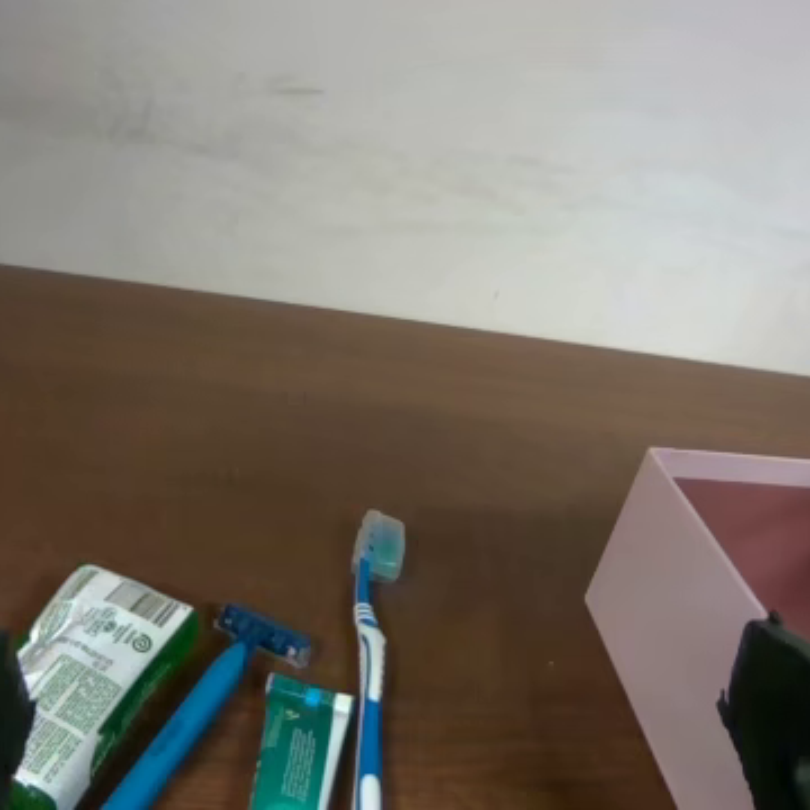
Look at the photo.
If the picture were reflected across its vertical centre line, is the toothpaste tube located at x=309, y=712 then to the left or right of the green packet located at x=104, y=649?

Left

If a sheet slid horizontally across the camera's lens and covered the green packet located at x=104, y=649 before the toothpaste tube, which side did it come in from, left or right?

Left

